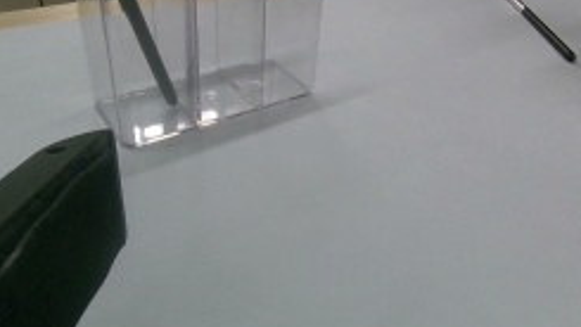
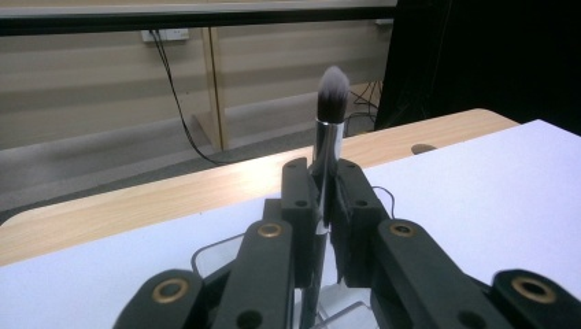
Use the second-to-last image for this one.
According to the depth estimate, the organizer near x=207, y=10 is 255 mm from the camera.
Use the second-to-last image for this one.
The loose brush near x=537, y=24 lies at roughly 449 mm from the camera.
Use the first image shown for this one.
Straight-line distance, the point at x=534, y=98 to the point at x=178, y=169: 247 mm.
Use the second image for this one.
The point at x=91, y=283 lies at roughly 240 mm from the camera.
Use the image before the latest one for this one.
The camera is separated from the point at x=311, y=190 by 262 mm.
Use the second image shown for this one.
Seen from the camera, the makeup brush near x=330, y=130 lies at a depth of 89 mm.
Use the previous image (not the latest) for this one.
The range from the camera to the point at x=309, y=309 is 207 mm.
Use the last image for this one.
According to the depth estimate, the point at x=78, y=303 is 226 mm from the camera.
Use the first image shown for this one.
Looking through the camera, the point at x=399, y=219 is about 250 mm away.
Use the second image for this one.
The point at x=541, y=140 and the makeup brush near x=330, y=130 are 545 mm apart.
